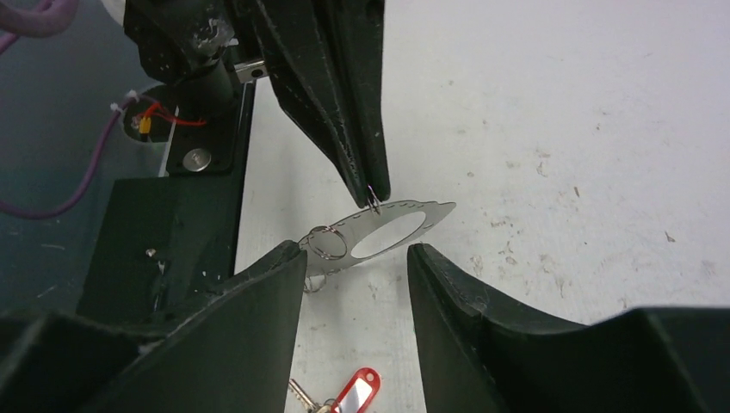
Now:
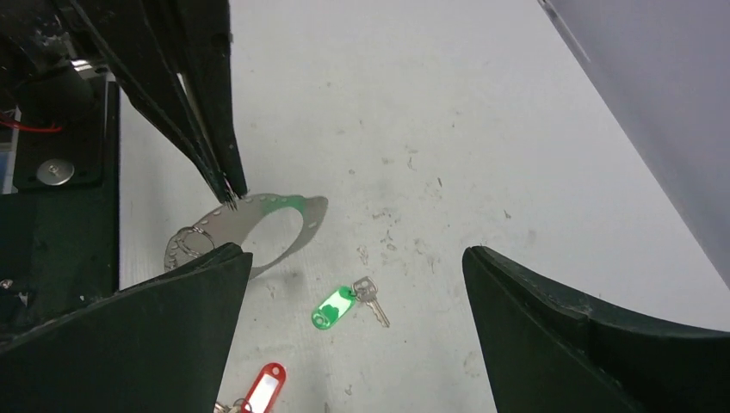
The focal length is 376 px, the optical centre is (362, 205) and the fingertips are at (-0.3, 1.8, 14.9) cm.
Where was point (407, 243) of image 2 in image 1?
[531, 259]
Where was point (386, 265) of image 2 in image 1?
[504, 280]
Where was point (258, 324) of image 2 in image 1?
[357, 324]
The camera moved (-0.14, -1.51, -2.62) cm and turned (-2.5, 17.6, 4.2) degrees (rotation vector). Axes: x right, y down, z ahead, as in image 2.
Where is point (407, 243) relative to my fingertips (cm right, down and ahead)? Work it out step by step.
Match in image 1: (531, 259)
Lens distortion: small
Without the rotation = (531, 259) rotated by (2.5, -17.6, -4.2) degrees = (408, 231)
Disparity in y = 231 - 243 = -12 px
Pixels from centre = 231 - 205 = 26 px
Depth = (focal length * move down - pixels from centre * move ahead) / disparity = (376 * (-1.51) - 26 * (-2.62)) / (-12) = (-567.76 - (-68.12)) / (-12) = -499.64 / (-12) = 41.6 cm
Right of the camera = (x - centre x) * depth / focal length = (407 - 362) * 41.6 / 376 = 5.0 cm
Down from the camera = (y - centre y) * depth / focal length = (243 - 205) * 41.6 / 376 = 4.2 cm
Offset = (right, down, depth) - fingertips = (5.0, 4.2, 41.6) - (-0.3, 1.8, 14.9) = (5.3, 2.4, 26.7) cm
Would closing now pinch that exact spot? no
